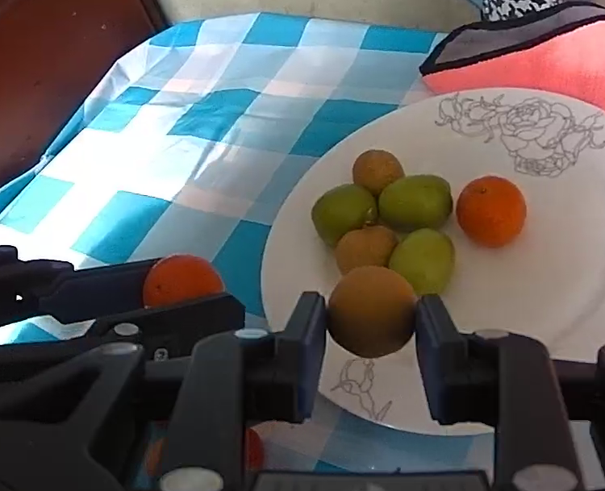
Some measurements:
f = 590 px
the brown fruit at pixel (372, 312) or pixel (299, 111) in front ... the brown fruit at pixel (372, 312)
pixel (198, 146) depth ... 41.3 cm
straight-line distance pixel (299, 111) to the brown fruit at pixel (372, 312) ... 29.1 cm
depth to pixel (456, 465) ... 22.3 cm
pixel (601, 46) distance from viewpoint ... 30.1 cm
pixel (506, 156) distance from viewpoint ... 30.6 cm
